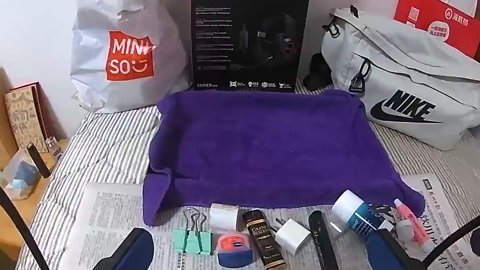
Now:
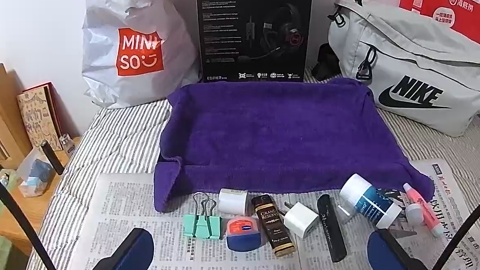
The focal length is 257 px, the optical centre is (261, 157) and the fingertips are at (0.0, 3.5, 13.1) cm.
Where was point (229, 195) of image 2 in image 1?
[220, 210]
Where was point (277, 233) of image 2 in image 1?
[269, 250]
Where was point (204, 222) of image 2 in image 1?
[195, 237]
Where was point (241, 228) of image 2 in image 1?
[232, 245]
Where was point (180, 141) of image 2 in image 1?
[170, 151]
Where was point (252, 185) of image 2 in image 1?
[244, 199]
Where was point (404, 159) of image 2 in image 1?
[395, 174]
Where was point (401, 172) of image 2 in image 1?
[393, 187]
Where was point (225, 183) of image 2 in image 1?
[216, 197]
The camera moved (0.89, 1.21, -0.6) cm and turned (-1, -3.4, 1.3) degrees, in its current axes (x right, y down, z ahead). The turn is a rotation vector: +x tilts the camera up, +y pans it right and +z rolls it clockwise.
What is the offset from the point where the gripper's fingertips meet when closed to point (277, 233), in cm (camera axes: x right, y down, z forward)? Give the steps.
In image 1: (269, 250)
Lens distortion: too large to triangulate
Estimated depth ≈ 27.0 cm
Right of the camera ≈ 1.8 cm
Down from the camera ≈ 8.3 cm
From the fingertips = (right, down, depth) - fingertips = (1.8, 8.3, 27.0) - (0.0, 3.5, 13.1) = (1.8, 4.8, 13.9) cm
If I closed now, would that point be between the fingertips? no
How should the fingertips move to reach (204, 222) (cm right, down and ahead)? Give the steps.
In image 1: (195, 237)
Lens distortion: too large to triangulate
Estimated depth ≈ 27.1 cm
Right of the camera ≈ -6.2 cm
Down from the camera ≈ 7.2 cm
From the fingertips = (right, down, depth) - fingertips = (-6.2, 7.2, 27.1) - (0.0, 3.5, 13.1) = (-6.2, 3.7, 14.0) cm
If I closed now, would that point be between the fingertips? no
